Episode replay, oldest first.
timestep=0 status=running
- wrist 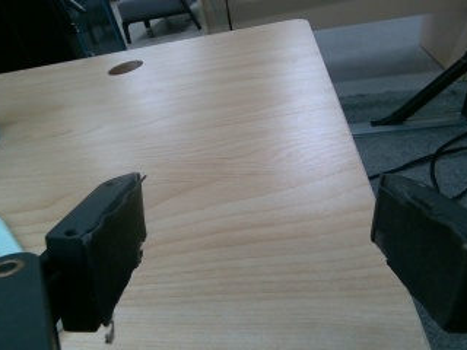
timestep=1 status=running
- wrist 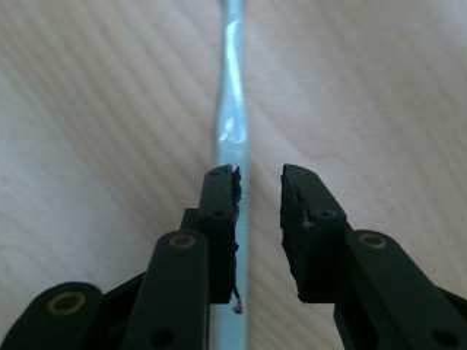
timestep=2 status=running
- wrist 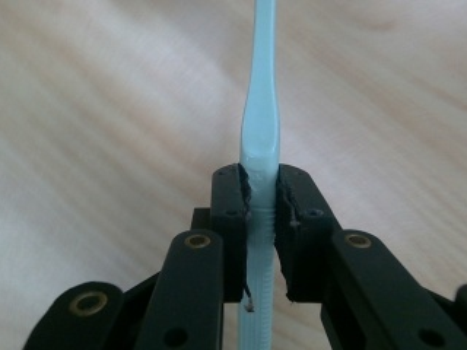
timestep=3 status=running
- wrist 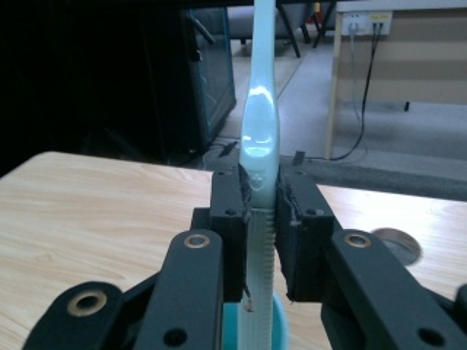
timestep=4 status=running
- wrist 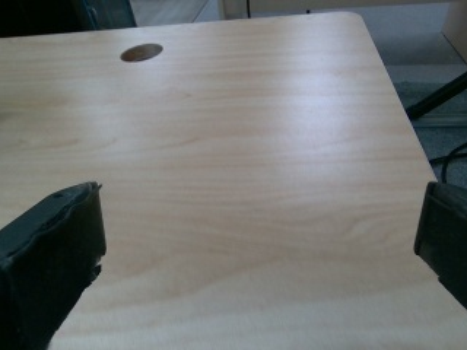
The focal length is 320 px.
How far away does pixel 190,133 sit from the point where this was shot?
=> 9.5 inches
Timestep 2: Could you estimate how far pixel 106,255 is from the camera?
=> 5.4 inches
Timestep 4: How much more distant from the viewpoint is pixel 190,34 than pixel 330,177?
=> 7.7 inches
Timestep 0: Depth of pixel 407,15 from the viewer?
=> 52.9 inches
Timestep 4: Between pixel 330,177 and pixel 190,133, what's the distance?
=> 4.3 inches
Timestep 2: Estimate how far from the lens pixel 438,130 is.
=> 5.9 inches
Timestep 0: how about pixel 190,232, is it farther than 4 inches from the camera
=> Yes
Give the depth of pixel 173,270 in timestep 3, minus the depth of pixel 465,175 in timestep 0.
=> -38.2 inches
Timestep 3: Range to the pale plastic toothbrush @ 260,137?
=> 3.9 inches
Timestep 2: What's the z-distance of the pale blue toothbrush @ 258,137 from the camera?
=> 3.8 inches
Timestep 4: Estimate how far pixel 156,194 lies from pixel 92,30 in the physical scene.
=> 62.2 inches
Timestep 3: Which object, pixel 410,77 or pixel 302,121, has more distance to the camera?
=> Pixel 302,121
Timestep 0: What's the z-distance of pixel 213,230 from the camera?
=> 6.8 inches
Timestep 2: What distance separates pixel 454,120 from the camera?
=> 6.0 inches
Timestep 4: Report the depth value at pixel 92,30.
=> 58.2 inches
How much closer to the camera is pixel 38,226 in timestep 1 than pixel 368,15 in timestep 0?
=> 48.6 inches
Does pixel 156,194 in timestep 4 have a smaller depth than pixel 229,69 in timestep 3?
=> Yes
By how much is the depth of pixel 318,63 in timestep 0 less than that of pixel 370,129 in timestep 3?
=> 58.9 inches
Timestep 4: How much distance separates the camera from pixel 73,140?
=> 9.8 inches
